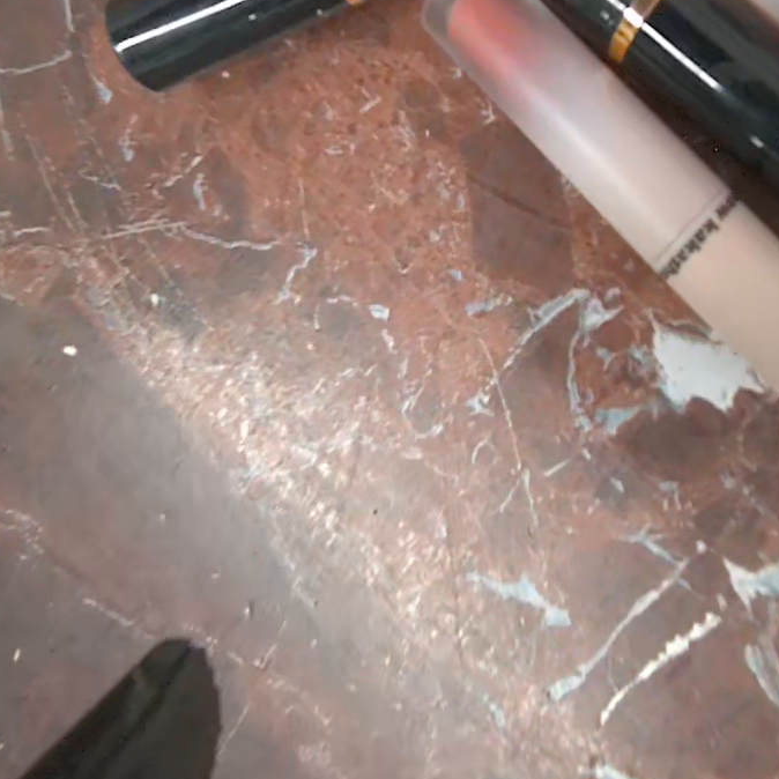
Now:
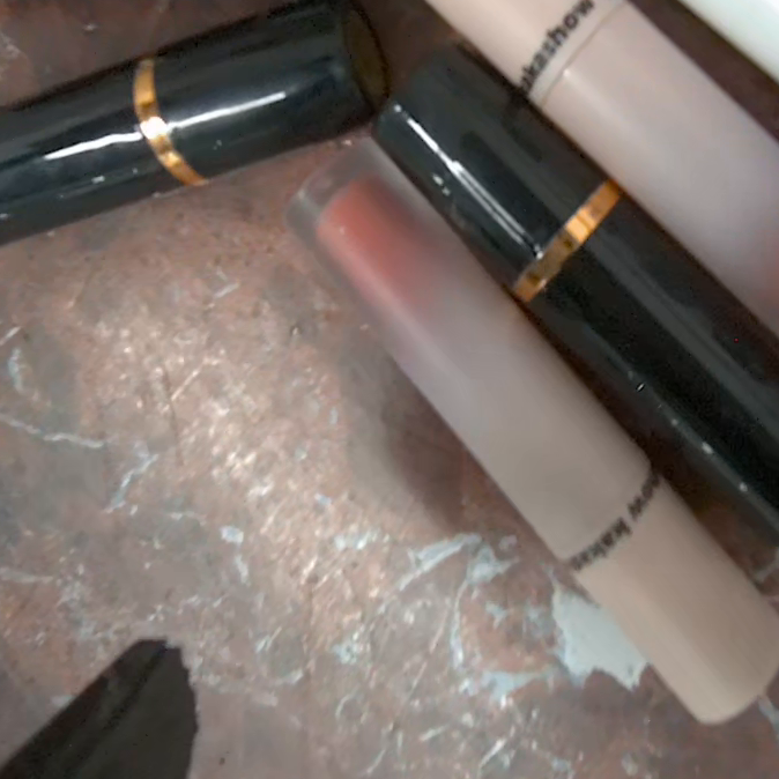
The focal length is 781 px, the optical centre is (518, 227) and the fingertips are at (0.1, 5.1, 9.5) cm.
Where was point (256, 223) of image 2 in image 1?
[392, 47]
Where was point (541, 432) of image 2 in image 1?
[637, 163]
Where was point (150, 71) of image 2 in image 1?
out of view
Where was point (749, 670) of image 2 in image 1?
out of view
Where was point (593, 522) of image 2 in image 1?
[685, 227]
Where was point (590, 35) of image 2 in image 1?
out of view
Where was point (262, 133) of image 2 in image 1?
out of view
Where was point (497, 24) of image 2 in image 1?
out of view
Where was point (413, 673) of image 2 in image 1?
[537, 416]
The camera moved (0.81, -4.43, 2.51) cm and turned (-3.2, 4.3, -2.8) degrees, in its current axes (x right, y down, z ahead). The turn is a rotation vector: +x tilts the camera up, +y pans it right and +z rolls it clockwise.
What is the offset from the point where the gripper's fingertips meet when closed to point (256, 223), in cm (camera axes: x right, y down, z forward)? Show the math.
Same point in image 1: (392, 47)
Lens distortion: small
Without the rotation = (392, 47) rotated by (3.2, -4.3, 2.8) degrees = (339, -10)
Parallax in y = -10 - 223 = -233 px
Pixels from centre = -10 - 227 = -237 px
Depth = (focal length * move down - pixels from centre * move ahead) / parallax = (781 * (-4.43) - (-237) * 2.51) / (-233) = (-3459.83 - (-594.87)) / (-233) = -2864.96 / (-233) = 12.3 cm
Right of the camera = (x - centre x) * depth / focal length = (256 - 518) * 12.3 / 781 = -4.1 cm
Down from the camera = (y - centre y) * depth / focal length = (223 - 227) * 12.3 / 781 = -0.1 cm
Offset = (right, down, depth) - fingertips = (-4.1, -0.1, 12.3) - (0.1, 5.1, 9.5) = (-4.2, -5.2, 2.8) cm
Would the fingertips close on that exact spot? no
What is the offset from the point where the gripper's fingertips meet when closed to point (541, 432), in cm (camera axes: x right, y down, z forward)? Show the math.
Same point in image 1: (637, 163)
Lens distortion: small
Without the rotation = (637, 163) rotated by (3.2, -4.3, 2.8) degrees = (582, 124)
Parallax in y = 124 - 432 = -308 px
Pixels from centre = 124 - 227 = -103 px
Depth = (focal length * move down - pixels from centre * move ahead) / parallax = (781 * (-4.43) - (-103) * 2.51) / (-308) = (-3459.83 - (-258.53)) / (-308) = -3201.3 / (-308) = 10.4 cm
Right of the camera: about 0.3 cm
Down from the camera: about 2.5 cm
Offset = (right, down, depth) - fingertips = (0.3, 2.5, 10.4) - (0.1, 5.1, 9.5) = (0.2, -2.6, 0.9) cm
Would the fingertips close on that exact spot? no
